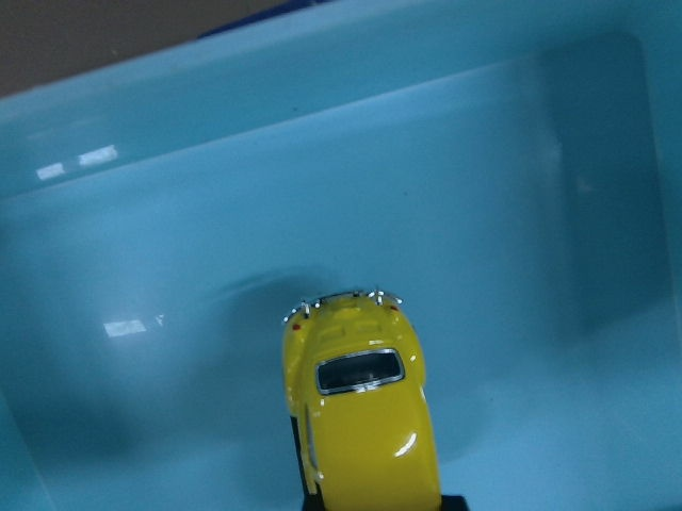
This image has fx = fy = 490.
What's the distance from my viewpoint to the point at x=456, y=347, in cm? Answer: 21.7 centimeters
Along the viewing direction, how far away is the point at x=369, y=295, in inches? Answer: 6.2 inches
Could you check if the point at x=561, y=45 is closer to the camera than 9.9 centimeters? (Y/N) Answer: N
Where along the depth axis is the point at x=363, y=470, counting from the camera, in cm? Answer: 12.2 centimeters
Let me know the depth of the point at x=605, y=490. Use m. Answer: 0.230 meters
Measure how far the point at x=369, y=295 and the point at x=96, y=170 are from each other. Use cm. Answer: 12.5 centimeters
